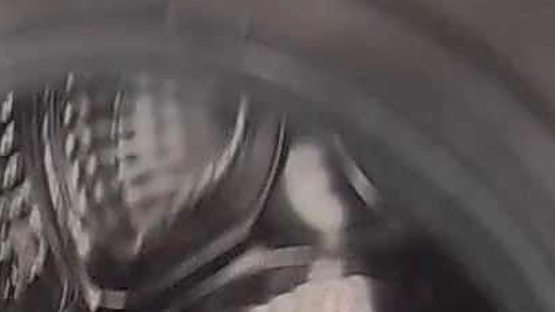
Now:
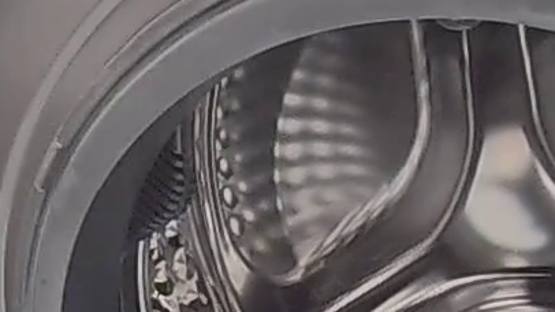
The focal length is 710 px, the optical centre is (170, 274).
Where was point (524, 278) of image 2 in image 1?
[336, 258]
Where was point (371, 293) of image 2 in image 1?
[201, 266]
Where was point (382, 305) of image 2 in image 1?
[212, 277]
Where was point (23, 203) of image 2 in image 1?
out of view
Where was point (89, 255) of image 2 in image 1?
out of view
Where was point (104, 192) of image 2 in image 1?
out of view
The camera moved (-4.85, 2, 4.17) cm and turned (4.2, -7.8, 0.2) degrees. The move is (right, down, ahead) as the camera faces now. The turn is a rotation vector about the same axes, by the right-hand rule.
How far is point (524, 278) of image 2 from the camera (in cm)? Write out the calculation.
Match in image 1: (336, 258)
Lens distortion: too large to triangulate
Depth ≈ 44.5 cm
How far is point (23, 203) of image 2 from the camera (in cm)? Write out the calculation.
Match in image 1: out of view, so can't triangulate
Depth ≈ 25.5 cm
